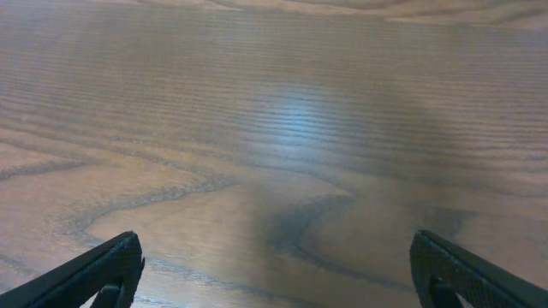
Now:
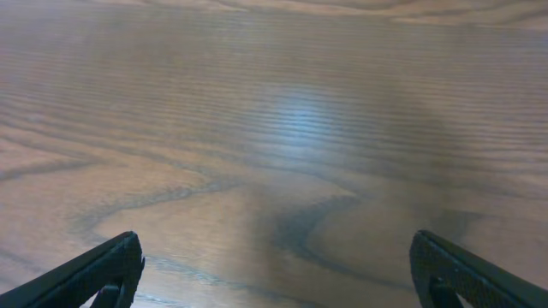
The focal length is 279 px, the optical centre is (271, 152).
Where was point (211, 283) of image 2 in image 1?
[206, 283]
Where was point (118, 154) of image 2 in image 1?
[112, 154]
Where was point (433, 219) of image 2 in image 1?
[427, 217]
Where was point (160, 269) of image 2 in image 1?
[155, 269]
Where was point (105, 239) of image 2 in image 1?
[102, 239]
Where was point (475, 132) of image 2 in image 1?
[469, 130]
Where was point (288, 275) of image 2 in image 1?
[284, 275]
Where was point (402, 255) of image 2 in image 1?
[396, 253]
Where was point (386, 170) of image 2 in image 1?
[381, 169]
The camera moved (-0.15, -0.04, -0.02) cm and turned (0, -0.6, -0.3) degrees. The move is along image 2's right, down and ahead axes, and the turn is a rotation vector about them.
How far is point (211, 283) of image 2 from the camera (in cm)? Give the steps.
Same point in image 1: (206, 283)
Lens distortion: small
Without the rotation = (206, 283) rotated by (0, 0.6, 0.3) degrees = (208, 282)
Parallax in x = 208 - 211 = -3 px, too small to triangulate
Depth by eye ≈ 16.7 cm
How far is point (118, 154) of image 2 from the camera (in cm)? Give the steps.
Same point in image 1: (112, 154)
Lens distortion: small
Without the rotation = (112, 154) rotated by (0, 0.6, 0.3) degrees = (116, 153)
Parallax in x = 116 - 118 = -2 px, too small to triangulate
Depth by eye ≈ 21.0 cm
